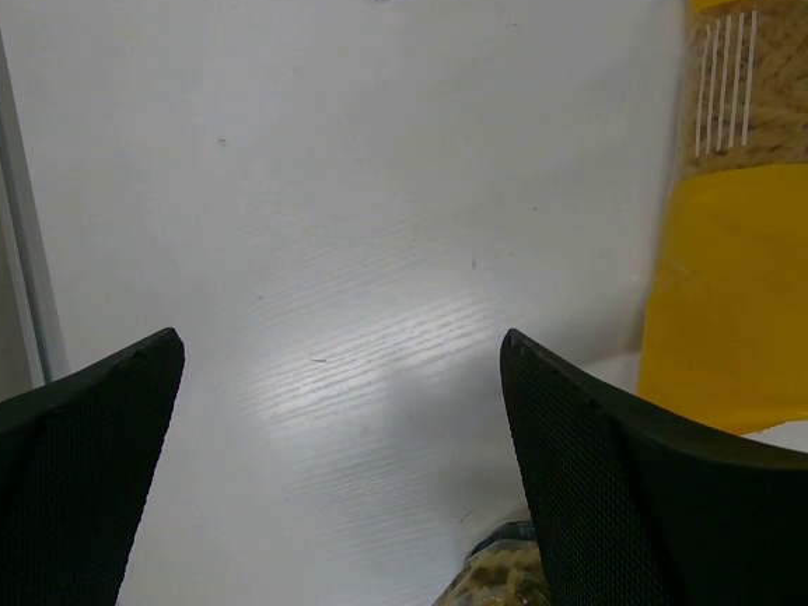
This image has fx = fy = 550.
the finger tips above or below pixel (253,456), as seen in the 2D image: Above.
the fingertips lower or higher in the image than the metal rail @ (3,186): Lower.
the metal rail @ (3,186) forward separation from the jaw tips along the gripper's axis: 24.9 cm.
